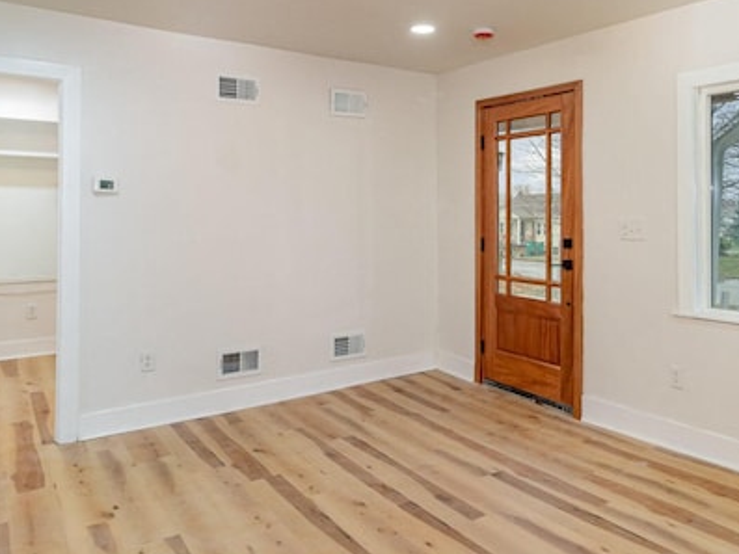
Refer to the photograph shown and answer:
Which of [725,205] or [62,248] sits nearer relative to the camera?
[725,205]

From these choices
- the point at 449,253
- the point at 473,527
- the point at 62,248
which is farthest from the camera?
the point at 449,253

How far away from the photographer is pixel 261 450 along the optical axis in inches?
149

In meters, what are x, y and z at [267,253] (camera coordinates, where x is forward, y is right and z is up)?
(4.63, -0.73, 0.19)

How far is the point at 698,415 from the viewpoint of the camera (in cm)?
332

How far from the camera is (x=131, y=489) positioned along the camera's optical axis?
336 centimetres

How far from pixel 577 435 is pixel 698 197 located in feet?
5.41

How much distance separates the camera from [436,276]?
5386mm

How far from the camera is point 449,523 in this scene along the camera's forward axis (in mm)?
2825

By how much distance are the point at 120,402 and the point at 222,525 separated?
1629 millimetres

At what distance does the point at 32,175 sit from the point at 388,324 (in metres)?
3.84

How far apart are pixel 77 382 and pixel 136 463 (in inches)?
29.2

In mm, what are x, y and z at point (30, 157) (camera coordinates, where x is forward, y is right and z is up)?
(6136, -3145, 1159)

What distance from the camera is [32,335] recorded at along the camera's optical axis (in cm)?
637

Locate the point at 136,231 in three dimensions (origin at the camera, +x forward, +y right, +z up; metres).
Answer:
(4.19, -1.49, 0.31)

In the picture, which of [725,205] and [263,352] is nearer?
[725,205]

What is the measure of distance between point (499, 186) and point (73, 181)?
9.57ft

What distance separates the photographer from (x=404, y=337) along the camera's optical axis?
529cm

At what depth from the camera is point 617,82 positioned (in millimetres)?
3616

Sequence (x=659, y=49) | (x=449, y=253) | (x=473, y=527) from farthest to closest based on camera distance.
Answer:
1. (x=449, y=253)
2. (x=659, y=49)
3. (x=473, y=527)

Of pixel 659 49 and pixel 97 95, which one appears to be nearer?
pixel 659 49

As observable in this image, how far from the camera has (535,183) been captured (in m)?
4.34

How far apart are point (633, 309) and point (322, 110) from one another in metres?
2.75
